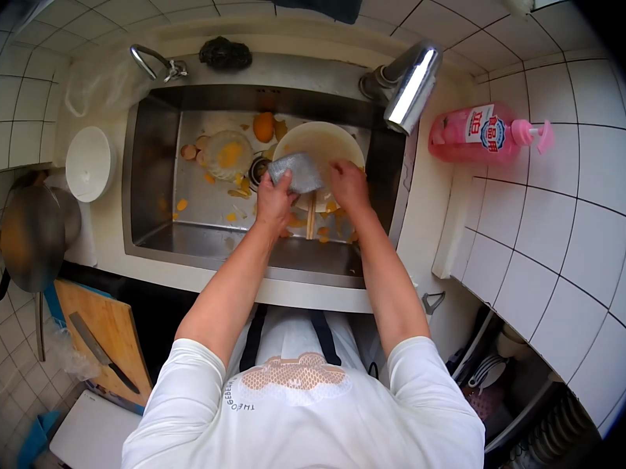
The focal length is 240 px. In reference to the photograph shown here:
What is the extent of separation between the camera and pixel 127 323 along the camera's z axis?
15.76 inches

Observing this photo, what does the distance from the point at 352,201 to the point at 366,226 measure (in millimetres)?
51

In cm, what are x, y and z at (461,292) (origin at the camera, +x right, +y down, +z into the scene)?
(37.5, 13.9, 50.6)

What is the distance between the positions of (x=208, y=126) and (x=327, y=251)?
472 millimetres

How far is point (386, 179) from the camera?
1.890 feet

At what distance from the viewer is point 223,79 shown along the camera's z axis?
1.170 ft

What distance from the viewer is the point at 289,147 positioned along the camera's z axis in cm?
50.4

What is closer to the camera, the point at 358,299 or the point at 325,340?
the point at 325,340

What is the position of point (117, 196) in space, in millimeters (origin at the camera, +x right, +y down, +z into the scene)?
(-416, -87, 388)

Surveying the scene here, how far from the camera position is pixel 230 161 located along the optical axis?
1.836 feet

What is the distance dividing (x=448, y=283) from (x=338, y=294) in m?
0.270

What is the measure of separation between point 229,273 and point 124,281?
0.324 metres

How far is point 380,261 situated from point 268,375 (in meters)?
0.241

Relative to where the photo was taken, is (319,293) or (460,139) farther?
(319,293)

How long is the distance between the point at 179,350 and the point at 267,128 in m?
0.505

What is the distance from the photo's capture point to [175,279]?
0.481 m

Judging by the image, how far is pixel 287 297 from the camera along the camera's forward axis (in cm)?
48.3

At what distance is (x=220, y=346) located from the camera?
0.916 feet

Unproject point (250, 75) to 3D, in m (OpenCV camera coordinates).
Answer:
(-0.106, -0.291, 0.359)

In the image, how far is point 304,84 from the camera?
0.366 meters
